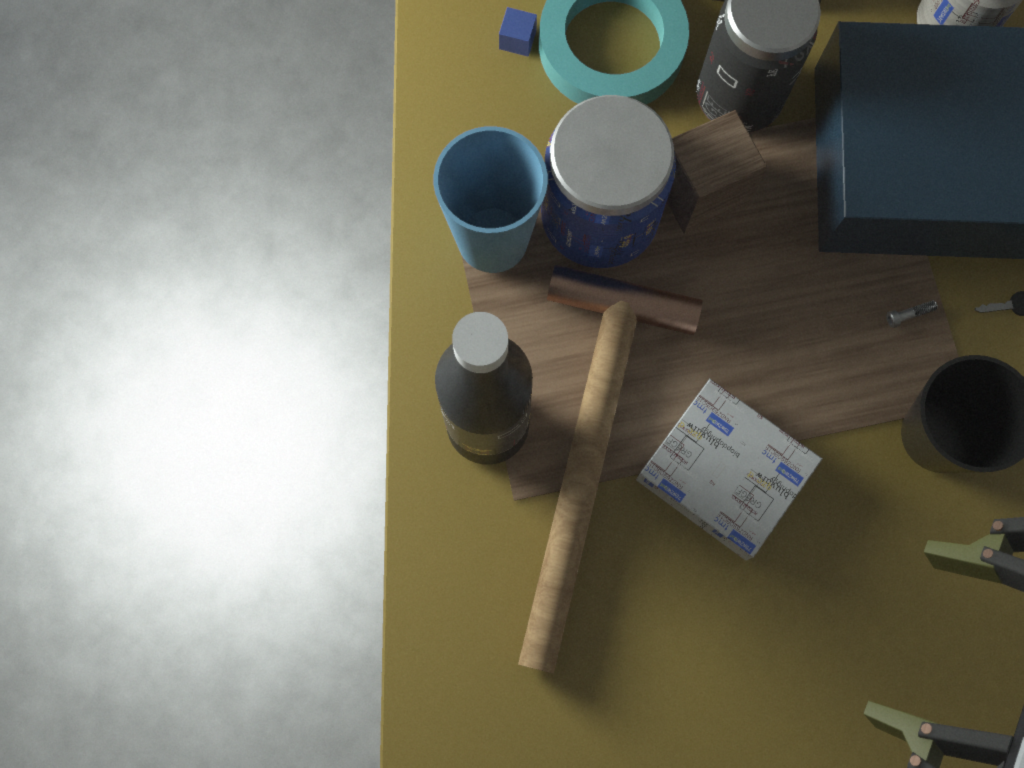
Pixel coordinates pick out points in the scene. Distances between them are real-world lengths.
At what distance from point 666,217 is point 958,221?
0.679 ft

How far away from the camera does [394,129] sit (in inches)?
36.38

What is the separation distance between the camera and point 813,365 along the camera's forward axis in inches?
34.60

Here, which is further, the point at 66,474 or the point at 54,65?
the point at 54,65

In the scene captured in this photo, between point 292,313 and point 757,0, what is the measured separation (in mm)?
1122

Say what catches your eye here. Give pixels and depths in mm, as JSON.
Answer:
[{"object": "cup", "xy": [491, 195], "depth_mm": 883}, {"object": "hammer", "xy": [591, 436], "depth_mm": 841}]

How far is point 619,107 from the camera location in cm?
80.0

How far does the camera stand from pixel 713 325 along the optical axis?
0.886 metres

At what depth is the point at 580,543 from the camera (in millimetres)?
828

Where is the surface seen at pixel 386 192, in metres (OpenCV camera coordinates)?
(-0.193, -0.295, 1.848)

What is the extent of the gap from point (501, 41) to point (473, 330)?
14.46 inches

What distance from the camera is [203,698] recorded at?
65.88 inches

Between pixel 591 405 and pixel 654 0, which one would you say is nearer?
pixel 591 405

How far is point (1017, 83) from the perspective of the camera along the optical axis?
85.3 cm

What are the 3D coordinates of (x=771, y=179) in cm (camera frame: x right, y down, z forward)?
(19.8, -15.6, 91.3)

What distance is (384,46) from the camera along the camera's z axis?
190.5cm

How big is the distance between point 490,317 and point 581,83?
12.96 inches

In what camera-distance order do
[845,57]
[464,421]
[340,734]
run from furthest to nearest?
[340,734]
[845,57]
[464,421]
